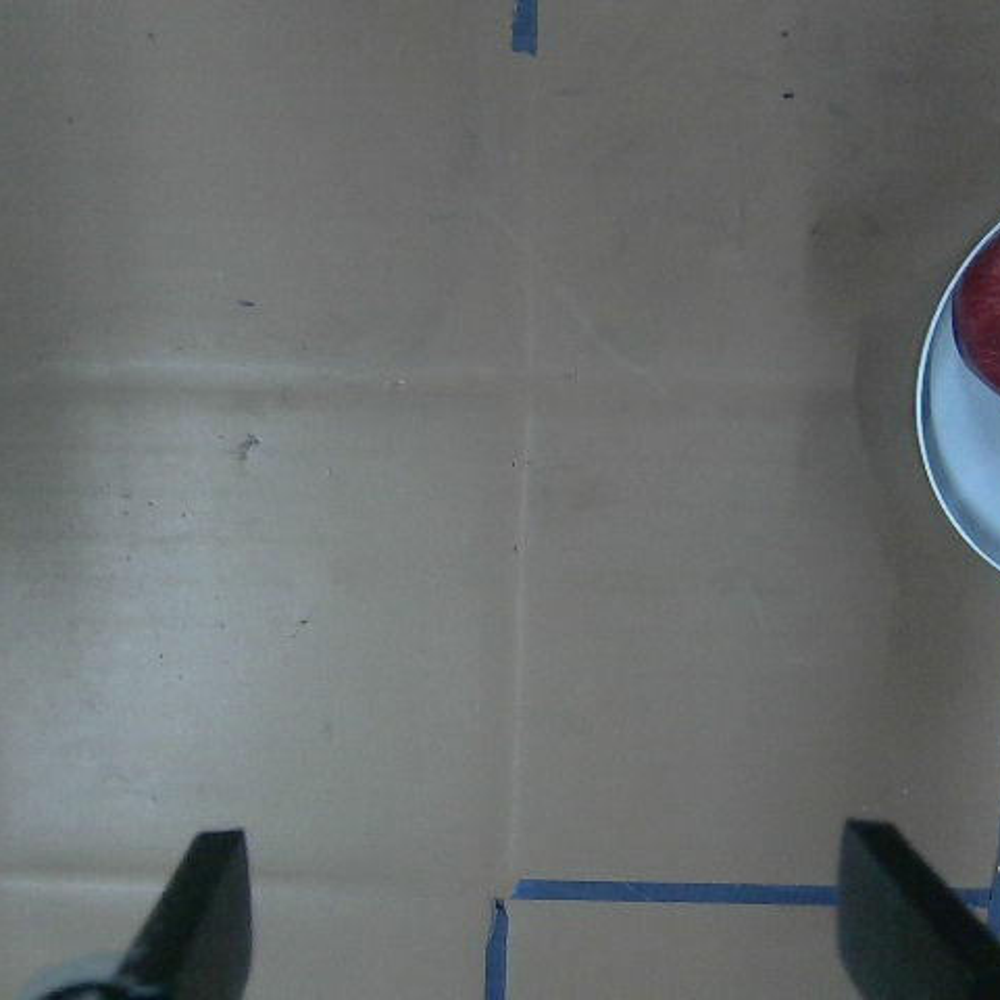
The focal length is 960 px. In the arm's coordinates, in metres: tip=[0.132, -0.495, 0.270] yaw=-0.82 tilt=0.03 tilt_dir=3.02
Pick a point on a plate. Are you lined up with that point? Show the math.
Plate: at (951, 459)
Spot straight below the gripper: (508, 564)
Gap right in the image ≈ 0.190 m
Gap up in the image ≈ 0.043 m
Image right, in the arm's axes = (cos(yaw), sin(yaw)) = (cos(-0.82), sin(-0.82)) = (0.682, -0.731)
Image up, in the arm's axes = (-sin(yaw), cos(yaw)) = (0.731, 0.682)
Move = gap right × image right + gap up × image up = 0.190 × (0.682, -0.731) + 0.043 × (0.731, 0.682) = (0.161, -0.110) m
New position = tip + move = (0.132, -0.495) + (0.161, -0.110) = (0.293, -0.605) m
Distance to move = √(0.161² + (-0.110)²) = 0.195 m
Lined up (within 0.02 m)? 0.195 ≥ 0.02, so no
